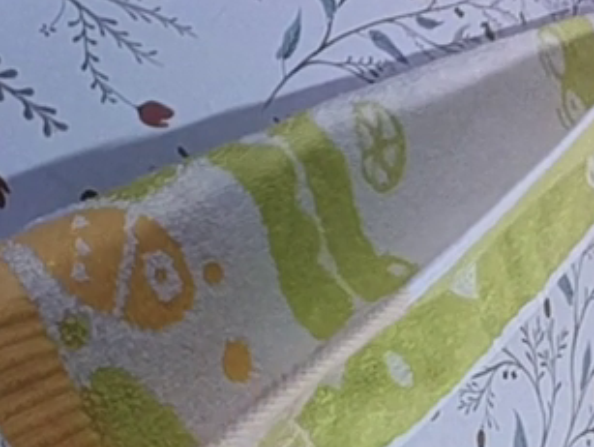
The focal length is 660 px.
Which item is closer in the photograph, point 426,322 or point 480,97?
point 426,322

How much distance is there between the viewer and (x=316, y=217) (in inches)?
8.20

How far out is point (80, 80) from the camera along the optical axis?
0.589ft

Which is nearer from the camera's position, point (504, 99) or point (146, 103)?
point (146, 103)

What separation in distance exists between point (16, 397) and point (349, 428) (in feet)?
0.359

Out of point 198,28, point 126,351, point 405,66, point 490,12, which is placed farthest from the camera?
point 490,12

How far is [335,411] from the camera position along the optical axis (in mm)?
200

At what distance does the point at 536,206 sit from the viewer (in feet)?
1.031

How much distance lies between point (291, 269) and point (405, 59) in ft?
0.426

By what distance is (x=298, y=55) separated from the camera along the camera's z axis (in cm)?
24.0

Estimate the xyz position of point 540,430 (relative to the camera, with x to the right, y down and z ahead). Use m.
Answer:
(0.111, 0.093, 0.276)

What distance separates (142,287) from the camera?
159mm

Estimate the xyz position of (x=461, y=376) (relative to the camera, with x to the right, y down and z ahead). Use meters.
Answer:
(0.065, 0.059, 0.249)

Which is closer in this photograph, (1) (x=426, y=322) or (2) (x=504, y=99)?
(1) (x=426, y=322)

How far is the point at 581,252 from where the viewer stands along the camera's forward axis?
1.111ft

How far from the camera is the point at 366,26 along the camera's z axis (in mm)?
271

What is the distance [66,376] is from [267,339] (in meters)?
0.064

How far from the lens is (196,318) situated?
170 millimetres

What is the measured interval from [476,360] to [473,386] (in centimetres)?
1.0

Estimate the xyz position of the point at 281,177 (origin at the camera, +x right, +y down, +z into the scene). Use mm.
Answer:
(-5, -14, 201)

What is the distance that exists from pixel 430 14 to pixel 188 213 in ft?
0.622

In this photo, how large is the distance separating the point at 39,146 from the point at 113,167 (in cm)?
2.2

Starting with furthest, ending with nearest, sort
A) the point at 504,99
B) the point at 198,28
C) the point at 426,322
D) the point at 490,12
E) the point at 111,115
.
the point at 490,12 > the point at 504,99 > the point at 426,322 > the point at 198,28 > the point at 111,115
